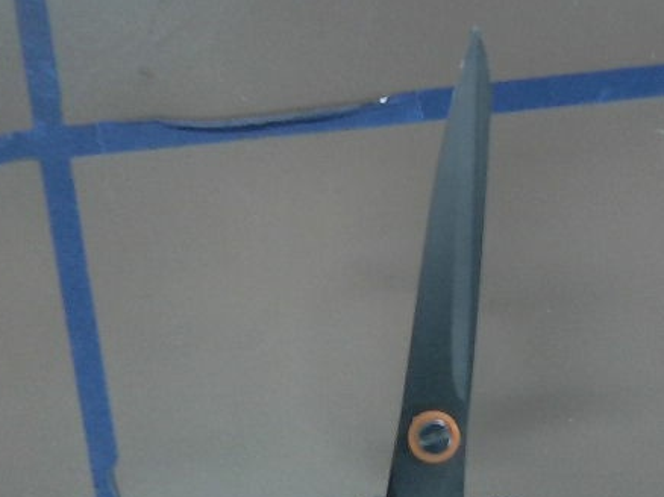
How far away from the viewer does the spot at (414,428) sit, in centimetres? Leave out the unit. 14.5
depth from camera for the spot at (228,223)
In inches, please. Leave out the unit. 9.2
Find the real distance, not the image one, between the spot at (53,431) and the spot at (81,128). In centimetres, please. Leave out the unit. 10.3
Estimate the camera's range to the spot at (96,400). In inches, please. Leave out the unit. 9.5
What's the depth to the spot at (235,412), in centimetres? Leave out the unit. 24.0
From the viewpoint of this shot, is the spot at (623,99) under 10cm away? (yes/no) No.
